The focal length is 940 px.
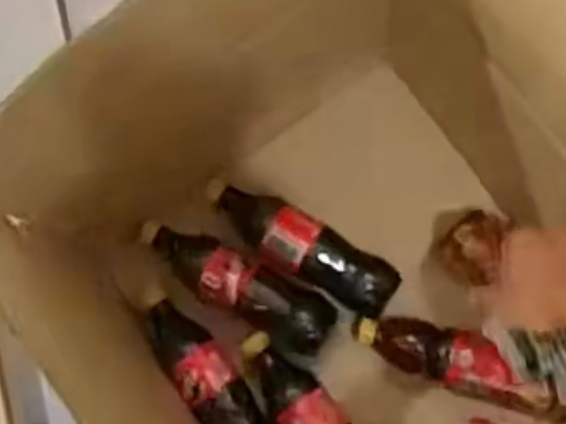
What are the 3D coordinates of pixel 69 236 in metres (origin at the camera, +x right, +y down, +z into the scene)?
(-0.198, 0.022, 0.859)

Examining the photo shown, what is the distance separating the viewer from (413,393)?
90.9 cm

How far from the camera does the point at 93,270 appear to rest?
0.87 meters

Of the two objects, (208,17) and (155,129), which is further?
(155,129)

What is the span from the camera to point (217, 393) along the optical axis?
865 mm

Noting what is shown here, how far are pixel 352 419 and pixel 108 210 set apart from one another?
31.3cm

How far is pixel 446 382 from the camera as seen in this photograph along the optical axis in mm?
878

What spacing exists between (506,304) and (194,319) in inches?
13.44

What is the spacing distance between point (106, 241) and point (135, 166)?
0.08m

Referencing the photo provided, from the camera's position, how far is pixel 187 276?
91.1cm

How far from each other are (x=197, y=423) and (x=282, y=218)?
8.45 inches

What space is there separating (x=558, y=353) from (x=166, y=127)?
0.41 metres

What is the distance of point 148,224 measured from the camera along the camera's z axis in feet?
2.92

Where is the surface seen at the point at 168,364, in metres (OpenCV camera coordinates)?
(-0.111, 0.148, 0.898)

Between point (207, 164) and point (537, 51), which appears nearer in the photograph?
point (537, 51)

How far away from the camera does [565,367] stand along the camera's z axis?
2.199ft

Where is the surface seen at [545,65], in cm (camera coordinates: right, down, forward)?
(17.5, -9.7, 64.2)

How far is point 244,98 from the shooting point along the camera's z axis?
89.6 centimetres

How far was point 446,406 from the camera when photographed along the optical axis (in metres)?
0.90

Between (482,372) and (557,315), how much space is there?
10.88 inches

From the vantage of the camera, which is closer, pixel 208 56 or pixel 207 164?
pixel 208 56
